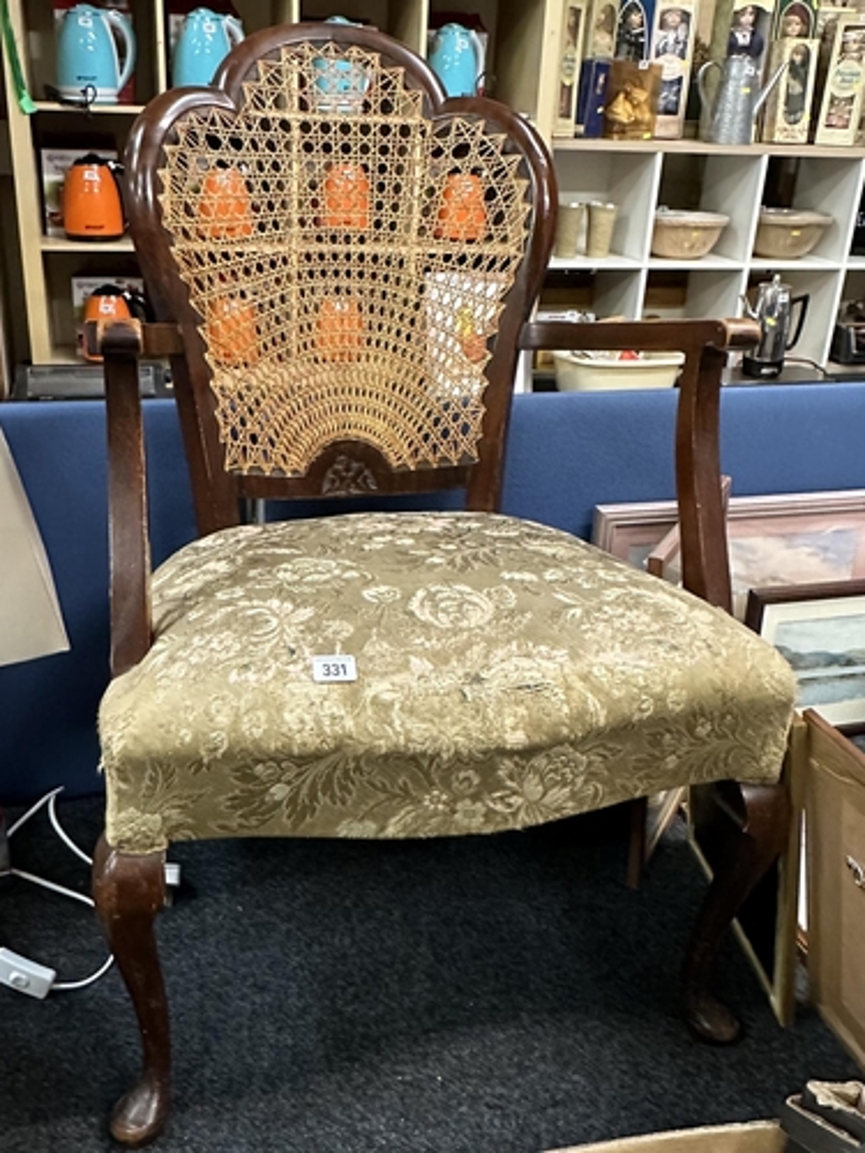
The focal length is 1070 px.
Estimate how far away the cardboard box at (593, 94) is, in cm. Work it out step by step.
Edge pixels: (596, 60), (587, 138)
Real size ≈ 15.6 cm
Size in the image = √((596 - 587)² + (138 - 60)²) = 79 px
Distance from the camera = focal length · real size / size in the image = 1070 · 15.6 / 79 = 211.3 cm
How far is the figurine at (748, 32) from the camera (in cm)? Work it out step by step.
Edge pixels: (746, 4), (746, 56)
Real size ≈ 10.7 cm
Size in the image = 56 - 4 = 52 px
Distance from the camera = focal length · real size / size in the image = 1070 · 10.7 / 52 = 220.2 cm
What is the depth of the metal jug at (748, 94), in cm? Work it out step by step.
Edge pixels: (742, 54), (742, 145)
Real size ≈ 18.6 cm
Size in the image = 145 - 54 = 91 px
Distance from the camera = focal length · real size / size in the image = 1070 · 18.6 / 91 = 218.7 cm
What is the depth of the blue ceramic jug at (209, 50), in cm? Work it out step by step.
Edge pixels: (205, 8), (205, 86)
Real size ≈ 13.6 cm
Size in the image = 86 - 8 = 78 px
Distance from the camera = focal length · real size / size in the image = 1070 · 13.6 / 78 = 186.6 cm
